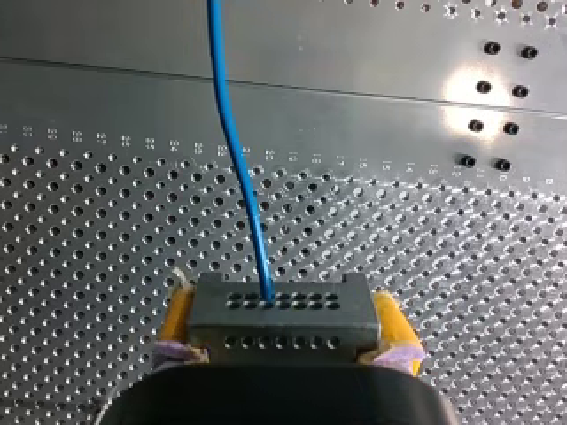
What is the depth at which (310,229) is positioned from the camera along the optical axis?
471 millimetres

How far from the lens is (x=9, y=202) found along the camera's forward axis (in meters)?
0.460

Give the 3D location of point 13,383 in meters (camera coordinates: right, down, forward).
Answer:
(-0.259, 0.164, 0.506)

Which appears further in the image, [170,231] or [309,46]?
[170,231]

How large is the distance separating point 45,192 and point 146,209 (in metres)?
0.086

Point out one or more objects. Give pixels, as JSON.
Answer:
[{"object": "cable", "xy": [241, 177]}, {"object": "grey connector", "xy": [280, 326]}]

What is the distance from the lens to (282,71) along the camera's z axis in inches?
16.94

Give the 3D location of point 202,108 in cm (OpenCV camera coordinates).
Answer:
(-6.6, -8.5, 43.7)

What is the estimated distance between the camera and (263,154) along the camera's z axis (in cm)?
44.9

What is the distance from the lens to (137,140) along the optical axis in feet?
1.456

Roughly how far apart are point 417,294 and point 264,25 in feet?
0.883

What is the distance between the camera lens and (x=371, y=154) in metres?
0.451

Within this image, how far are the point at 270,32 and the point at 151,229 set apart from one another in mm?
193

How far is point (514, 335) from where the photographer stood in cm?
50.3

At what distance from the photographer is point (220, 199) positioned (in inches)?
18.25

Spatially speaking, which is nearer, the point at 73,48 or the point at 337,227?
the point at 73,48

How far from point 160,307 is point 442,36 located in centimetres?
33.3

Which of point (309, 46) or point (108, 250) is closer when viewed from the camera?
point (309, 46)
